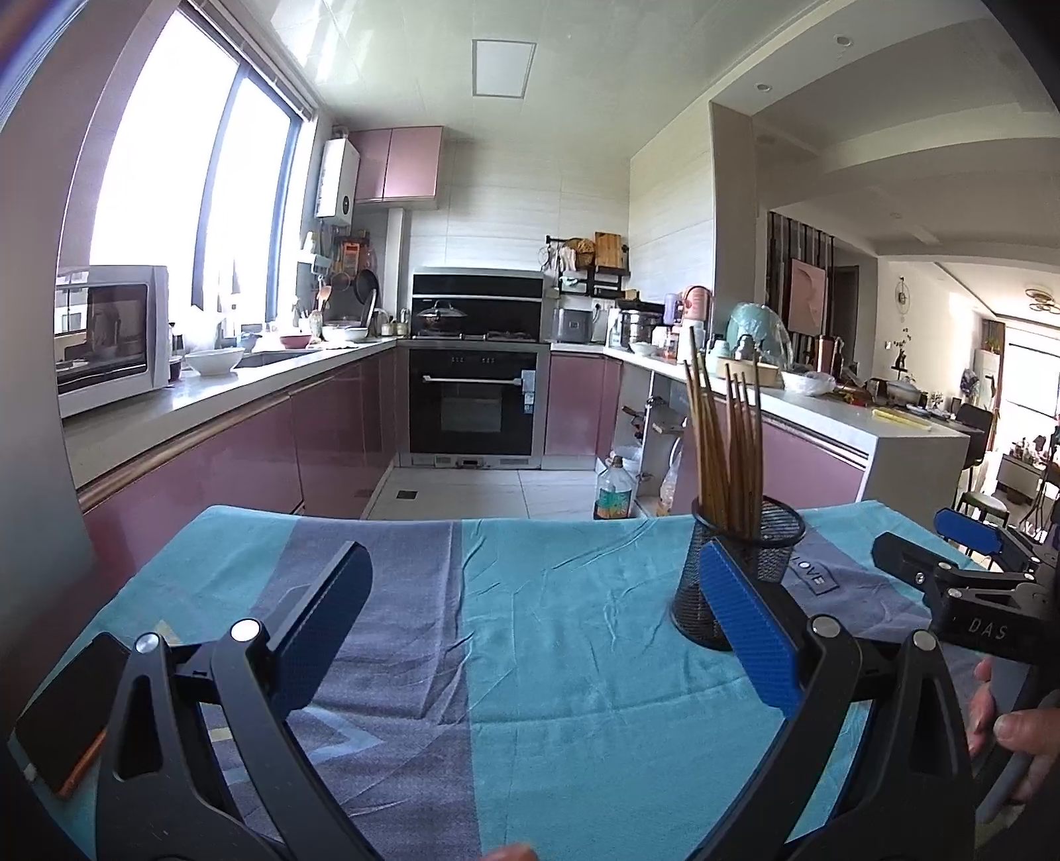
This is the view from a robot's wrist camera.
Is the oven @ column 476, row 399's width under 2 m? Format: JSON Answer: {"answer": true}
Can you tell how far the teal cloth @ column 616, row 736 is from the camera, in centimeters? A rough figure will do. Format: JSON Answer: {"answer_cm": 18}
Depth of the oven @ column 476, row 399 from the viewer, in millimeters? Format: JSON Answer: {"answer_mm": 2409}
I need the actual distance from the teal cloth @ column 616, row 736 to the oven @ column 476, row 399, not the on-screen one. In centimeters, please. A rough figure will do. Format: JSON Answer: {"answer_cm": 229}
